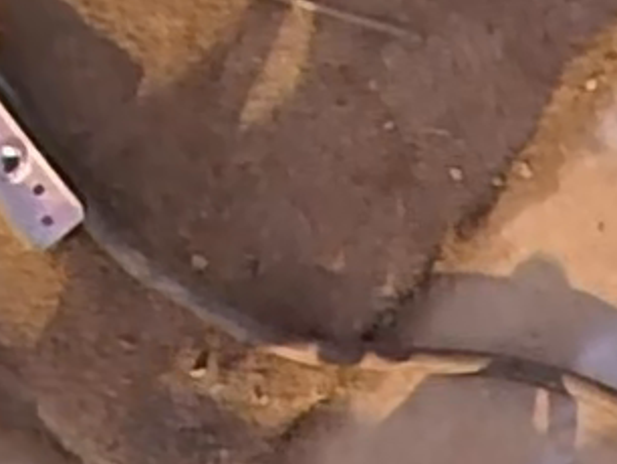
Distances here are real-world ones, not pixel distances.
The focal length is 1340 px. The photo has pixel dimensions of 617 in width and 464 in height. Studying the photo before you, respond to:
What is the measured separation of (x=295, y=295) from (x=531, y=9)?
20.4cm

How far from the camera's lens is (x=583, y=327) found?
0.615m

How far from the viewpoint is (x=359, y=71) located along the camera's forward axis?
0.679m

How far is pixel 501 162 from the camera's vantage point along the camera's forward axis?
65.7 centimetres

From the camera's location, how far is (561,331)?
2.013 ft

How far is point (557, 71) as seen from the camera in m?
0.678

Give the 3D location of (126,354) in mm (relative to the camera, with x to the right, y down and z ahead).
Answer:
(-81, 55, 602)

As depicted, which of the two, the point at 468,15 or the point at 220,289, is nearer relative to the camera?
the point at 220,289

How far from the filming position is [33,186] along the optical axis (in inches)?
25.01

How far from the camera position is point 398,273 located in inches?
24.54

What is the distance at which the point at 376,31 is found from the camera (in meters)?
0.688

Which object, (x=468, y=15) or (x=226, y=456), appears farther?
(x=468, y=15)

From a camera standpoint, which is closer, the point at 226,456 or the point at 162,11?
the point at 226,456

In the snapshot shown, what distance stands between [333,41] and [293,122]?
52mm

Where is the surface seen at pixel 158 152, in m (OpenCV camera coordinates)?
(-0.072, -0.038, 0.655)

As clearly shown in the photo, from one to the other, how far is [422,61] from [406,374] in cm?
17.4

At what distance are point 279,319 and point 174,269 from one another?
0.056 meters

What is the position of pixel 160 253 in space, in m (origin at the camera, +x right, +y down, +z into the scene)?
(-0.068, 0.010, 0.627)

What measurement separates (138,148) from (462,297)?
173 mm

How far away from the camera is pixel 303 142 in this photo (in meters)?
0.658

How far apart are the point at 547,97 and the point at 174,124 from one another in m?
0.186
